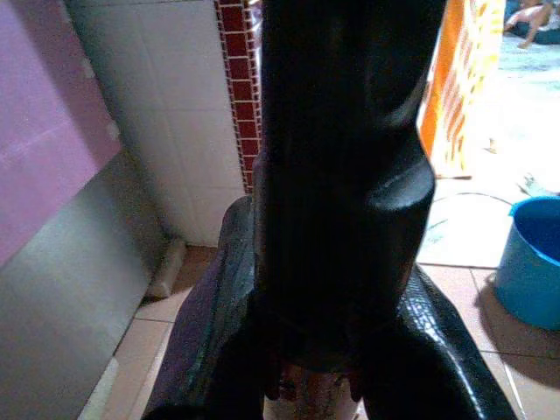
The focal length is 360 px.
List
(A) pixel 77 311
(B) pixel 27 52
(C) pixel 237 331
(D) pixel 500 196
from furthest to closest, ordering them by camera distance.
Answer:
(D) pixel 500 196 → (A) pixel 77 311 → (B) pixel 27 52 → (C) pixel 237 331

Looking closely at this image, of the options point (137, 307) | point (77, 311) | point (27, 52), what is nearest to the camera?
point (27, 52)

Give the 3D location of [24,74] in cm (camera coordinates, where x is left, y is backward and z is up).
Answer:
(42.0, -57.9, 21.5)

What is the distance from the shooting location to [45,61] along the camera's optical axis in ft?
2.026

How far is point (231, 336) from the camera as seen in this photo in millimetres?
56

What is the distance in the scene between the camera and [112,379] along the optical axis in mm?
846

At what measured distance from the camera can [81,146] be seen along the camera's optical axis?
70.5cm

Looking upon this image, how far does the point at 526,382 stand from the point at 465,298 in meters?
0.228

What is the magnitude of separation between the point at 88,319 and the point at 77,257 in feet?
0.473

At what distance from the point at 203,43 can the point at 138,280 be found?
1.977 feet

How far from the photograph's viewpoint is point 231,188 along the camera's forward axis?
100.0cm

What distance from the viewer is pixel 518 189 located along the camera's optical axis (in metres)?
1.303

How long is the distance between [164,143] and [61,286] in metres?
0.423

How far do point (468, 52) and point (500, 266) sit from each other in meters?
0.675

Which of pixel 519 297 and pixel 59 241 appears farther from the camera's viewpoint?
pixel 519 297

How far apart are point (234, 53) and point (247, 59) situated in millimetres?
28

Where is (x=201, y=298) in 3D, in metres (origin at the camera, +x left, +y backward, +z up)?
(0.014, -0.062, -0.016)

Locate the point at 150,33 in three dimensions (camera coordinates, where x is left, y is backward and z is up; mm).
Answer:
(283, -760, 369)

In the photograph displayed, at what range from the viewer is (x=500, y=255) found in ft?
3.537

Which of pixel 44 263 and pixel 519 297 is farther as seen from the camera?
pixel 519 297

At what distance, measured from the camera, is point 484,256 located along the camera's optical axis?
42.51 inches

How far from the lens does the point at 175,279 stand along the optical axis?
3.530ft

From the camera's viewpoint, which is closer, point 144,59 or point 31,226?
point 31,226
